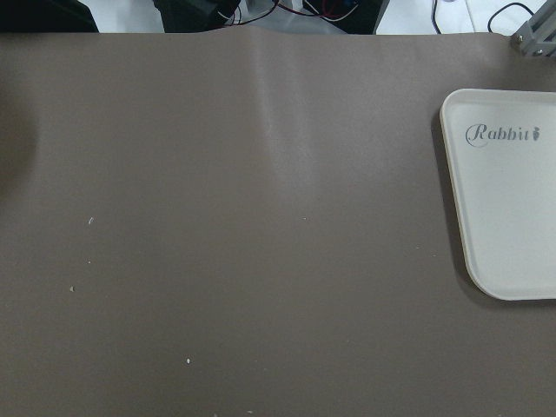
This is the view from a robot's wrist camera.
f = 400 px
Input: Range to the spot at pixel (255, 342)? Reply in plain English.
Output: I'd say 339 millimeters.
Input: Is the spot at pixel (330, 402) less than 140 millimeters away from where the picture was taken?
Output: No
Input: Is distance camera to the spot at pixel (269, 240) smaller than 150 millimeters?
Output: No
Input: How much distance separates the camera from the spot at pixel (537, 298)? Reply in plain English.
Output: 375 millimeters from the camera.
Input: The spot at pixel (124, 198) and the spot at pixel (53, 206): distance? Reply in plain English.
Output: Estimated: 61 millimeters.
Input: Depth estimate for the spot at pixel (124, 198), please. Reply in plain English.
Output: The camera is 365 millimeters from the spot at pixel (124, 198).
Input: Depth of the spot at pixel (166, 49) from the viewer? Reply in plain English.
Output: Looks like 420 millimeters.
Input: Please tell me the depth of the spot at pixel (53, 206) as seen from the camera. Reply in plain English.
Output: 356 millimeters or so.
